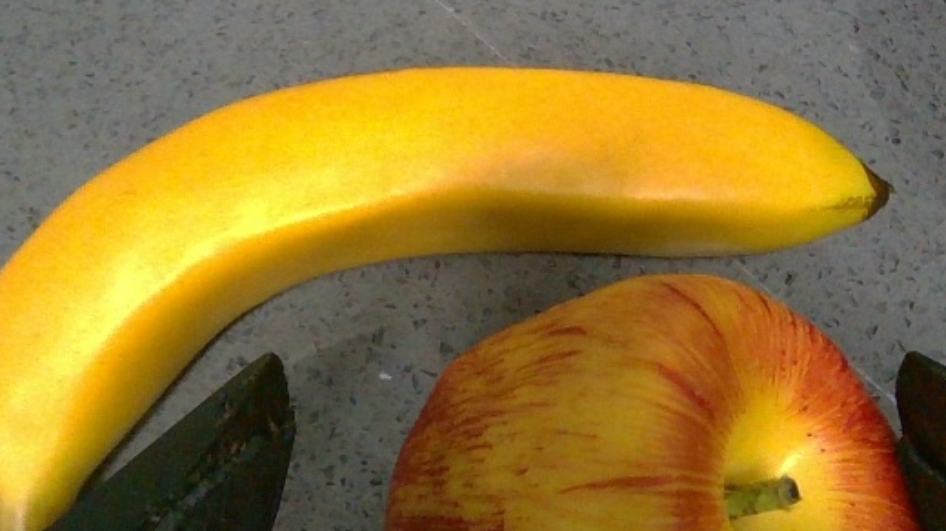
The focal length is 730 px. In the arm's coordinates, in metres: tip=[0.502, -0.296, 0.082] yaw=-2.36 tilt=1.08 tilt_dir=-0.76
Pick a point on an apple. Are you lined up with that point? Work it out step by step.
Apple: at (657, 477)
Going straight down, the gripper lands at: (576, 365)
Gap right in the picture ≈ 0.007 m
Gap up in the picture ≈ -0.018 m
Picture right, in the arm's axes = (cos(yaw), sin(yaw)) = (cos(-2.36), sin(-2.36)) = (-0.710, -0.704)
Picture up, in the arm's axes = (-sin(yaw), cos(yaw)) = (0.704, -0.710)
Move = gap right × picture right + gap up × picture up = 0.007 × (-0.710, -0.704) + (-0.018) × (0.704, -0.710) = (-0.018, 0.008) m
Goal = tip + move = (0.502, -0.296) + (-0.018, 0.008) = (0.484, -0.288) m
Length of the move = √((-0.018)² + 0.008²) = 0.01970 m
Lined up (within 0.02 m)? 0.01970 < 0.02, so yes
